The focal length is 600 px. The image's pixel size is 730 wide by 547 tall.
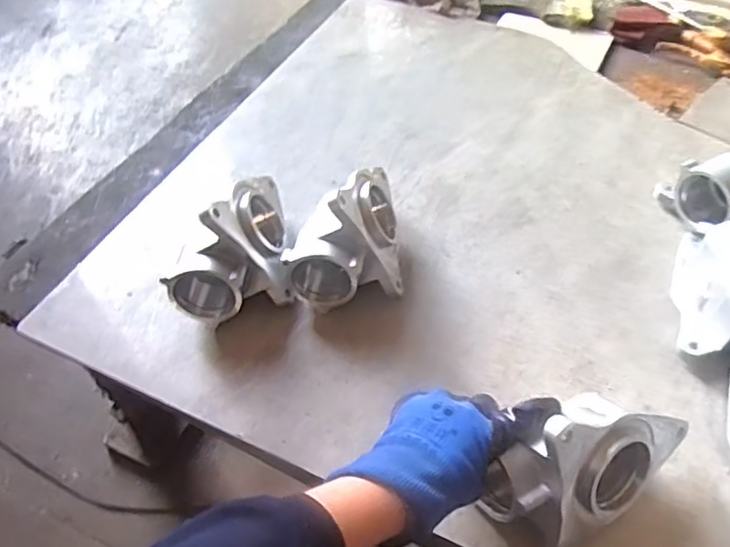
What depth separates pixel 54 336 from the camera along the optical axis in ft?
2.014

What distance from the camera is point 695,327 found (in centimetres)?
58.1

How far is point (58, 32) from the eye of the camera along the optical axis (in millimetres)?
1593

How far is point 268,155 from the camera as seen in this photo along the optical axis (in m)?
0.777

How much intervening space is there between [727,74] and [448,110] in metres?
0.411

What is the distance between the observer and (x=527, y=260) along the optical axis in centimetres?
67.1

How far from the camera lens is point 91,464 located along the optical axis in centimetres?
98.4

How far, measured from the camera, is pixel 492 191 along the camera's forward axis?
0.736 metres

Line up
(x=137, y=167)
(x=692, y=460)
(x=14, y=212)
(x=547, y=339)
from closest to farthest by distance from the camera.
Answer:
(x=692, y=460) → (x=547, y=339) → (x=137, y=167) → (x=14, y=212)

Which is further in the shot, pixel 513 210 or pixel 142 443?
pixel 142 443

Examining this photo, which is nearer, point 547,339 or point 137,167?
point 547,339

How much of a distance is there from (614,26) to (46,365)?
1.107 meters

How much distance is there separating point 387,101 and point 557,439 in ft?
1.865

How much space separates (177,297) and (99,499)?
567 mm

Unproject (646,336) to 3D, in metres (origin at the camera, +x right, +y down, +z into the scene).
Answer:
(0.287, 0.064, 0.599)

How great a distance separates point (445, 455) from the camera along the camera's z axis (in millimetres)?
420

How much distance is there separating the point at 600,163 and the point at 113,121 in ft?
3.764

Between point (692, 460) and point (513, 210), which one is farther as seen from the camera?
point (513, 210)

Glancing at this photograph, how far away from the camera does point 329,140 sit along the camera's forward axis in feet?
2.624

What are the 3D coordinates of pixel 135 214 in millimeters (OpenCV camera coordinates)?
(-272, -71, 719)

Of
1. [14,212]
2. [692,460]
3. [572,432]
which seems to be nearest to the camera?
[572,432]

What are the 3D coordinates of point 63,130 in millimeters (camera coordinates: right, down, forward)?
(-693, -330, 1399)

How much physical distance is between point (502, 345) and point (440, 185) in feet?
0.776
